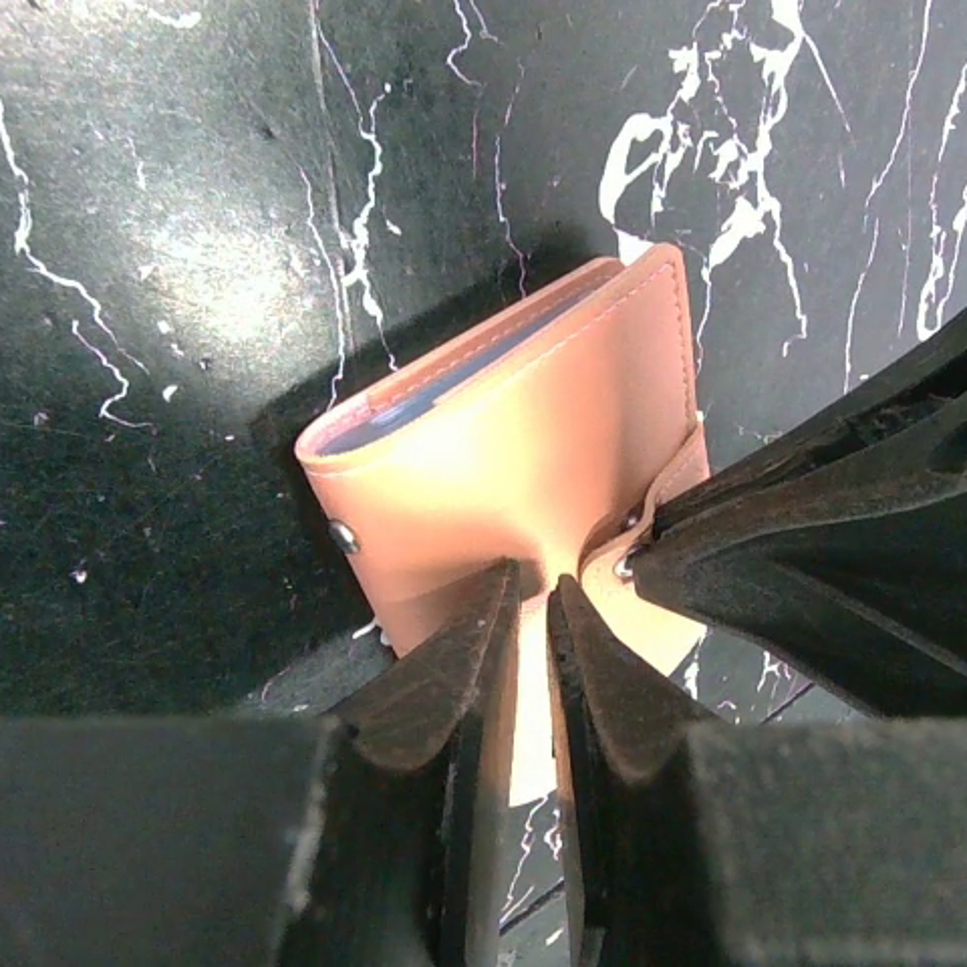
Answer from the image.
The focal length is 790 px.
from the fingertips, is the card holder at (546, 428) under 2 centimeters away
no

